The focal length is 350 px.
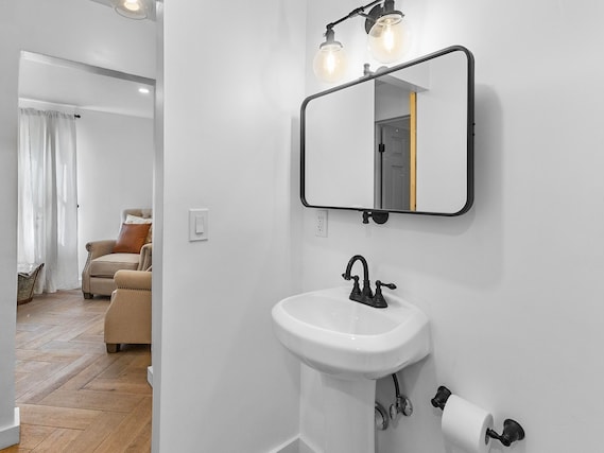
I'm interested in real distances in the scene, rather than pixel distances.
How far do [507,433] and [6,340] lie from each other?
2194mm

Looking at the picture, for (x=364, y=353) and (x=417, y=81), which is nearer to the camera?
(x=364, y=353)

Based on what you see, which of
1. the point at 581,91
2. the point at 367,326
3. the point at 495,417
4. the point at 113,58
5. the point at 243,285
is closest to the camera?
the point at 581,91

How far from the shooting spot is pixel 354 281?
56.1 inches

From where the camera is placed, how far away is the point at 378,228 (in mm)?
1389

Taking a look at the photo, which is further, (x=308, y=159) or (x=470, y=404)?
(x=308, y=159)

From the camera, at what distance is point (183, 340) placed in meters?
1.33

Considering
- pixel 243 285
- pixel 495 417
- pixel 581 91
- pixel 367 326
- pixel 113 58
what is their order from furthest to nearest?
pixel 113 58
pixel 243 285
pixel 367 326
pixel 495 417
pixel 581 91

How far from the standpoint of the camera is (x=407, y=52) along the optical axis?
126cm

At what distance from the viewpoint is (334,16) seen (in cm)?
153

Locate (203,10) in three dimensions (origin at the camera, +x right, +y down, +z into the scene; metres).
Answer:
(-0.38, -0.82, 1.33)

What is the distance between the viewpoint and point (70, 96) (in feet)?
14.0

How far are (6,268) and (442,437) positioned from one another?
6.81 feet

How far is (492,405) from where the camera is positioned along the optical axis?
1.06m

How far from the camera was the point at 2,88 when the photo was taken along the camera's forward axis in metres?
1.67

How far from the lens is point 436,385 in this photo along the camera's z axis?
3.98 feet

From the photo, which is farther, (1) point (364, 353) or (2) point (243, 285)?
(2) point (243, 285)

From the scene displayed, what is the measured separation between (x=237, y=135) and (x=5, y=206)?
49.9 inches

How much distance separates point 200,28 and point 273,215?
80 centimetres

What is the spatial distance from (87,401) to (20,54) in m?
2.03

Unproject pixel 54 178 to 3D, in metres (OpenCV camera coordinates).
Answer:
(-3.34, -0.64, 4.66)

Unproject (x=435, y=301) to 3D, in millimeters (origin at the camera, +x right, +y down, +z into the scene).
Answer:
(446, 252, 1205)

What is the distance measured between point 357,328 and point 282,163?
2.58ft
